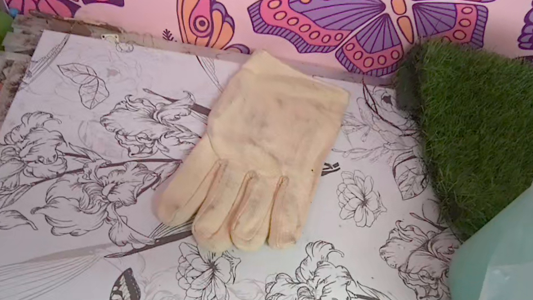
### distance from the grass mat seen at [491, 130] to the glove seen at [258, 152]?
28.7 centimeters.

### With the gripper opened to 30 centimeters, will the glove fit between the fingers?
Yes.

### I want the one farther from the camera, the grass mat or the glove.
The grass mat.

